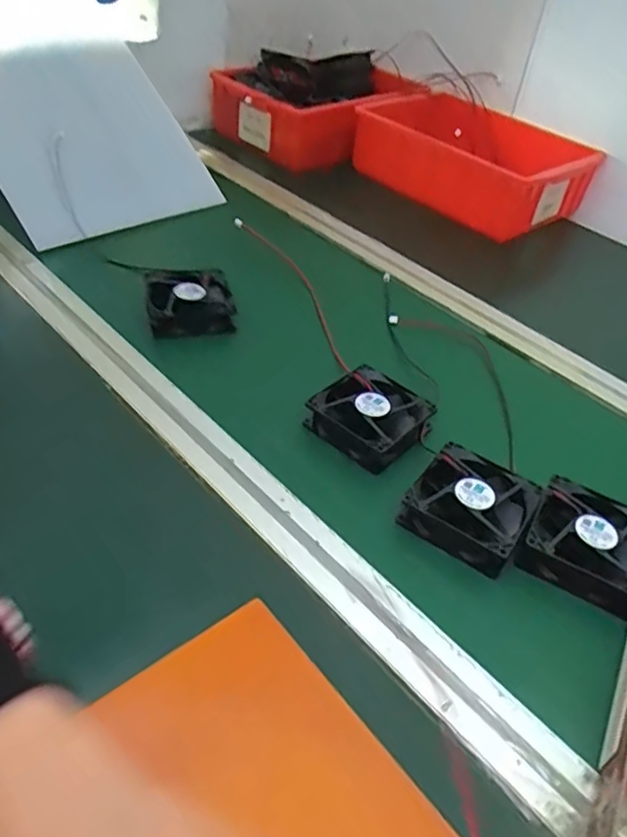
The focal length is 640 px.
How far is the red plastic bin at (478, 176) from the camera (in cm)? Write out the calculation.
Edge pixels: (356, 115), (581, 202)
True span ≈ 34.2 cm
Apparent span = √((581 - 356)² + (202 - 115)²) = 241 px
Distance = focal length · true span / apparent span = 640 · 34.2 / 241 = 90.8 cm
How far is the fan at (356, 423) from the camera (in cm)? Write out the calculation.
Edge pixels: (326, 386), (412, 446)
True span ≈ 8.6 cm
Apparent span = √((412 - 326)² + (446 - 386)²) = 105 px
Distance = focal length · true span / apparent span = 640 · 8.6 / 105 = 52.4 cm
